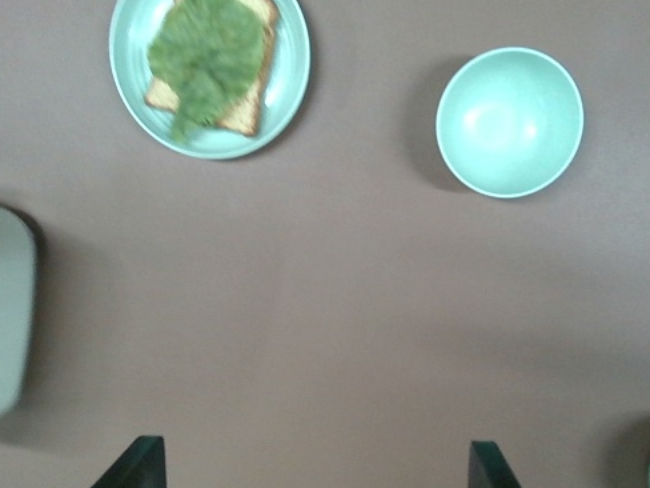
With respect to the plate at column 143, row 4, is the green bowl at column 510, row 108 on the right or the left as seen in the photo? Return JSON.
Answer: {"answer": "right"}
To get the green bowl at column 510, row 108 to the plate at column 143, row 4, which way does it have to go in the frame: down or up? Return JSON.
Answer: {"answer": "up"}
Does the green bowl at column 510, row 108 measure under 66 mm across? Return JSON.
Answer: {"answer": false}
